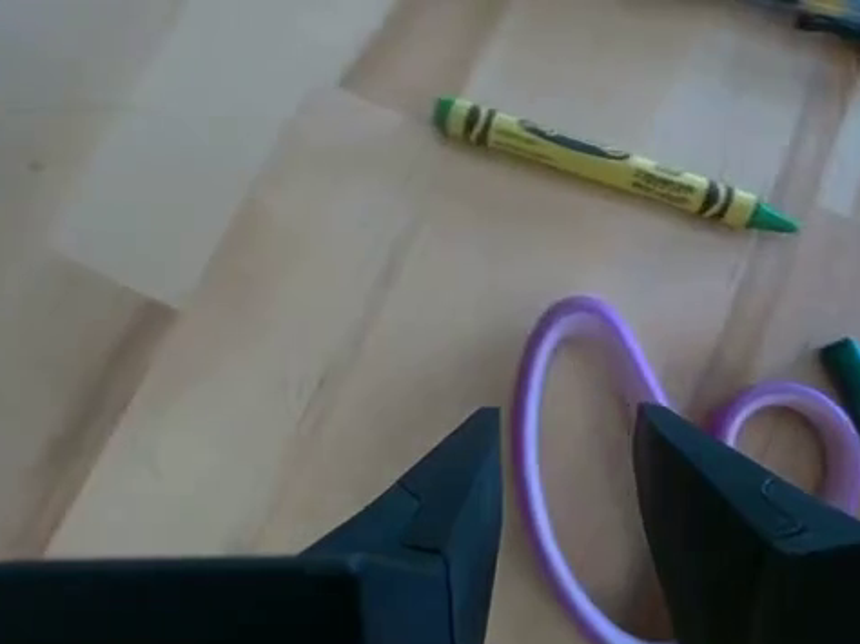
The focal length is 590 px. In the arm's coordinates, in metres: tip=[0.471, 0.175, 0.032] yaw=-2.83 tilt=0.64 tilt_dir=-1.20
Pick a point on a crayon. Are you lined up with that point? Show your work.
Crayon: pixel (617, 167)
Going straight down, the gripper lands at: (559, 444)
Offset right in the image ≈ 0.015 m
Offset up in the image ≈ 0.065 m
Image right, in the arm's axes = (cos(yaw), sin(yaw)) = (cos(-2.83), sin(-2.83)) = (-0.952, -0.307)
Image up, in the arm's axes = (-sin(yaw), cos(yaw)) = (0.307, -0.952)
Move = offset right × image right + offset up × image up = 0.015 × (-0.952, -0.307) + 0.065 × (0.307, -0.952) = (0.006, -0.066) m
Goal = tip + move = (0.471, 0.175) + (0.006, -0.066) = (0.477, 0.109) m
Distance to move = √(0.006² + (-0.066)²) = 0.066 m
Lined up (within 0.02 m)? 0.066 ≥ 0.02, so no
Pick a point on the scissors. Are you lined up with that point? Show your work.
Scissors: pixel (599, 456)
Going straight down, the gripper lands at: (559, 444)
Offset right in the image ≈ 0.010 m
Offset up in the image ≈ -0.003 m
Image right, in the arm's axes = (cos(yaw), sin(yaw)) = (cos(-2.83), sin(-2.83)) = (-0.952, -0.307)
Image up, in the arm's axes = (-sin(yaw), cos(yaw)) = (0.307, -0.952)
Move = offset right × image right + offset up × image up = 0.010 × (-0.952, -0.307) + (-0.003) × (0.307, -0.952) = (-0.010, 0.000) m
Goal = tip + move = (0.471, 0.175) + (-0.010, 0.000) = (0.461, 0.175) m
Distance to move = √((-0.010)² + 0.000²) = 0.010 m
Lined up (within 0.02 m)? 0.010 < 0.02, so yes
